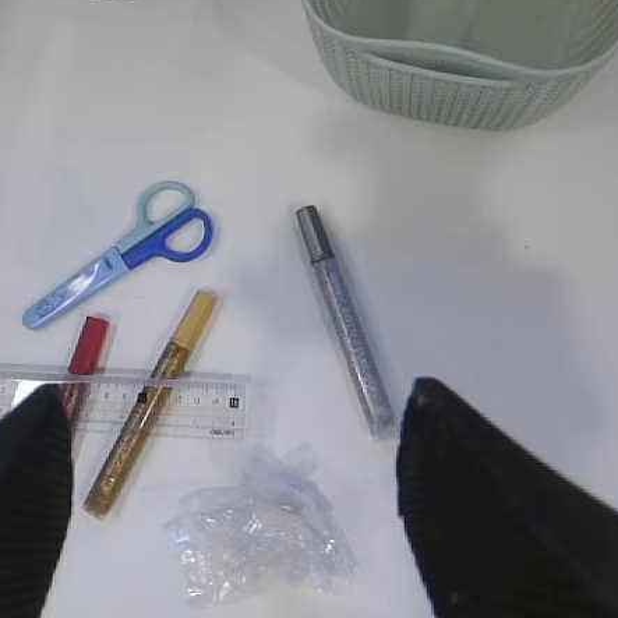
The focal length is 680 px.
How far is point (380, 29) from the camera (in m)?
0.410
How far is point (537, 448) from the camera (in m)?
0.338
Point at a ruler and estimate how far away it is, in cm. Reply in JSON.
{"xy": [102, 398], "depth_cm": 37.4}
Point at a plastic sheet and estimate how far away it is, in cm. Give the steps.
Pixel: (262, 536)
Opposite edges: (185, 574), (329, 504)
Size in the image = √((329 - 185)² + (574 - 504)²) = 160 px
Real size ≈ 8.2 cm
Depth = focal length × real size / size in the image = 680 × 8.2 / 160 = 34.8 cm
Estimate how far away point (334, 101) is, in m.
0.407
